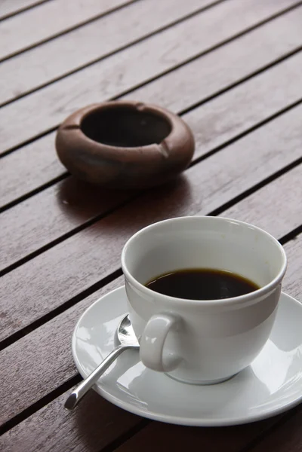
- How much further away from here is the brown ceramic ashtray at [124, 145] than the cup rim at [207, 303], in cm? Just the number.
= 28.1
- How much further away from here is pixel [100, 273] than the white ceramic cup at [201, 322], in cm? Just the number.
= 15.1
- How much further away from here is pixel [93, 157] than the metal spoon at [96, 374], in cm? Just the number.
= 20.1
